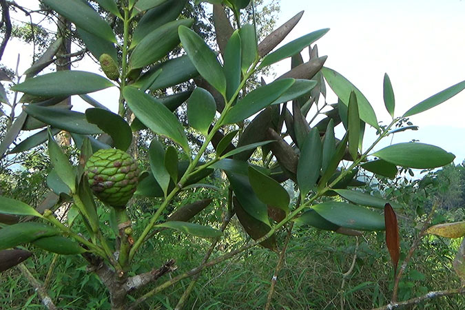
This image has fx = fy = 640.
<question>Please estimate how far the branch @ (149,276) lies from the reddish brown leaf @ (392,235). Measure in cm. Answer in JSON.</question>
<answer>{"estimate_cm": 29.1}</answer>
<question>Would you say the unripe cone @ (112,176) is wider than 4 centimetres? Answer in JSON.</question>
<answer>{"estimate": true}</answer>
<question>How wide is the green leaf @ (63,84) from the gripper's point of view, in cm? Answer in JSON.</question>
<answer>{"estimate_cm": 2.9}</answer>
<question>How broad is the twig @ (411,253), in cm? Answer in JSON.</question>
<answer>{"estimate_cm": 0.6}</answer>
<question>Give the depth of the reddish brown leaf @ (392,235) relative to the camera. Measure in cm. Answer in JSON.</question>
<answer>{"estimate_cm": 73.2}</answer>
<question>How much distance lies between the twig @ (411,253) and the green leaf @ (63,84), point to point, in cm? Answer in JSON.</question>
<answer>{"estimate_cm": 46.7}</answer>
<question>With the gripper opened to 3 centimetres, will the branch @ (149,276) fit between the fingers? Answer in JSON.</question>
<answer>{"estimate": true}</answer>
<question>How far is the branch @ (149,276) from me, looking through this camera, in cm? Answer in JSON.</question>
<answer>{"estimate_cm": 77.3}</answer>
